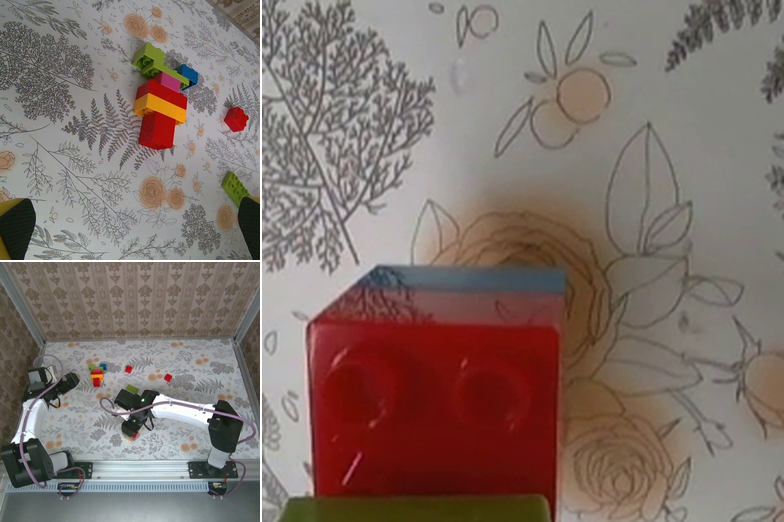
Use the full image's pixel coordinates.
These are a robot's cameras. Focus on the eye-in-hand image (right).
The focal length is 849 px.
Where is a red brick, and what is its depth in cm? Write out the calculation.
Pixel: (436, 408)
Endpoints: (308, 385), (559, 395)
Apparent size = √((559 - 308)² + (395 - 385)²) = 251 px
Physical size ≈ 3.0 cm
Distance from the camera = focal length · physical size / apparent size = 849 · 3.0 / 251 = 10.1 cm
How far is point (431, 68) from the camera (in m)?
0.172
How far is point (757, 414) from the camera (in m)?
0.173
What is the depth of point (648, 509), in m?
0.182
